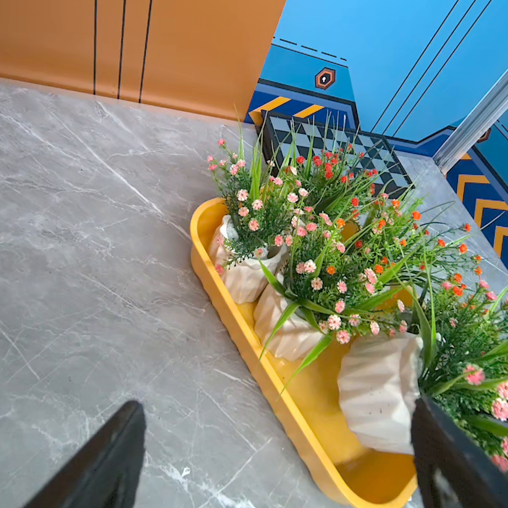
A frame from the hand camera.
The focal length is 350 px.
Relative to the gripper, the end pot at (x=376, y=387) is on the right.
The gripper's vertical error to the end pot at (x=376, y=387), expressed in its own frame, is 17.6 centimeters down.
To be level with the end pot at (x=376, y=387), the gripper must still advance 15.1 centimeters.
